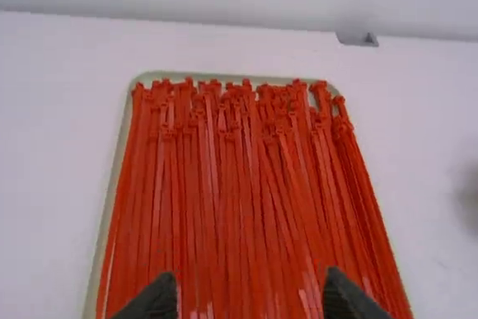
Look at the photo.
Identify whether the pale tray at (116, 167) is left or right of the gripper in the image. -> My answer: left.
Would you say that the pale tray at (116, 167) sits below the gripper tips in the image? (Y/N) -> N.
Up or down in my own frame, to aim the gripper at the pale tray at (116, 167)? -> It's down.
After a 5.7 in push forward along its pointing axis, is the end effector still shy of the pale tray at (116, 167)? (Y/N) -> Y
